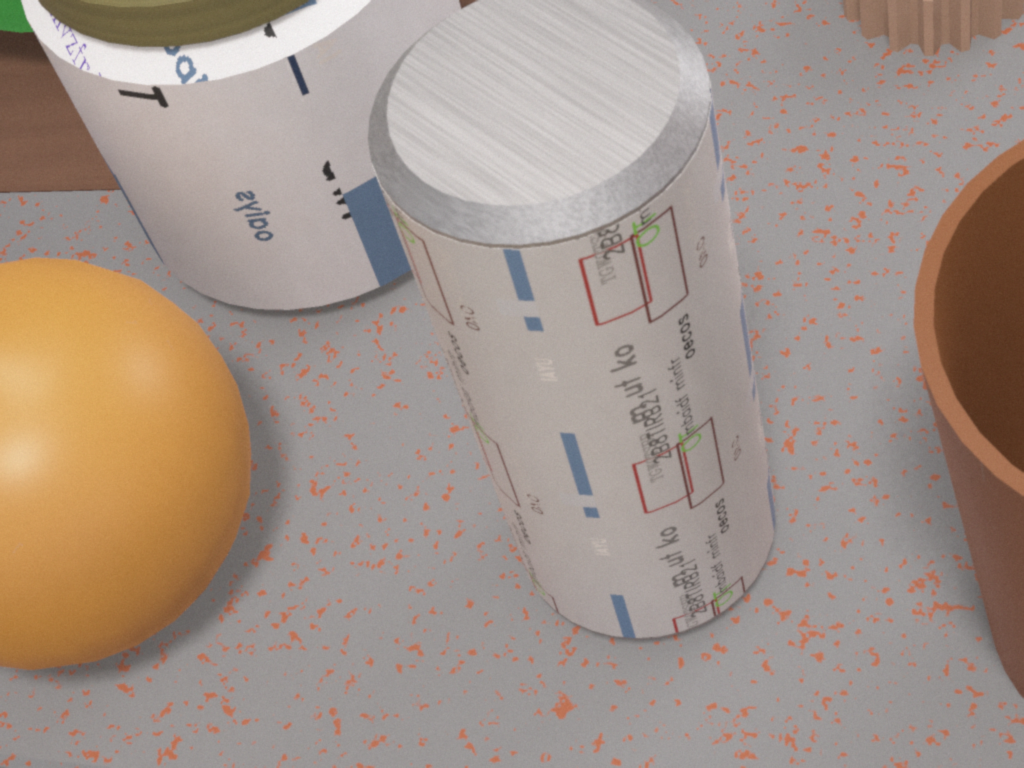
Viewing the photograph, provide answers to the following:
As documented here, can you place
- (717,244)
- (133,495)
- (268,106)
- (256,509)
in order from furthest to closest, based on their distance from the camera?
(256,509) > (268,106) > (133,495) > (717,244)

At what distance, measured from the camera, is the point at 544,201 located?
27.4cm

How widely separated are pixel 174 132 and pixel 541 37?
123 millimetres

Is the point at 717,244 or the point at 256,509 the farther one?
the point at 256,509

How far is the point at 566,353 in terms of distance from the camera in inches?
11.70

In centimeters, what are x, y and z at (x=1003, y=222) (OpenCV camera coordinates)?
(8.0, -2.6, 31.2)

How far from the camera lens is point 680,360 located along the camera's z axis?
12.13 inches

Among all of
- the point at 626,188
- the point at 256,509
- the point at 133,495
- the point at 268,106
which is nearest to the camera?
the point at 626,188

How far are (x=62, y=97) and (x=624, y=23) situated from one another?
25.3 cm

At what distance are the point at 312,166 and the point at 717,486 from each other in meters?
0.118

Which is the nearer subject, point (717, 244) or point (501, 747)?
point (717, 244)

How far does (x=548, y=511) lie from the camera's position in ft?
1.122

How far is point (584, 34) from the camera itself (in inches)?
11.47

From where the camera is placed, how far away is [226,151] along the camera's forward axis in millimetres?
394

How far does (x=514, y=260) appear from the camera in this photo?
279 millimetres

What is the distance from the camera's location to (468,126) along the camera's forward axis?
285mm

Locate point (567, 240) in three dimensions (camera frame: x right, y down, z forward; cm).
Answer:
(0.8, -2.1, 27.5)

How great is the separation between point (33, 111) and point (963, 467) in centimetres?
30.1

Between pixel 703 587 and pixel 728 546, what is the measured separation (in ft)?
0.035

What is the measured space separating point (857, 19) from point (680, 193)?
0.203 m

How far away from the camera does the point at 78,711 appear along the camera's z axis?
1.301 ft

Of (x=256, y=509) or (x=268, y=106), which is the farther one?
(x=256, y=509)

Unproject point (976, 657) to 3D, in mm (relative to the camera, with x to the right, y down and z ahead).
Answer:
(89, 53, 365)
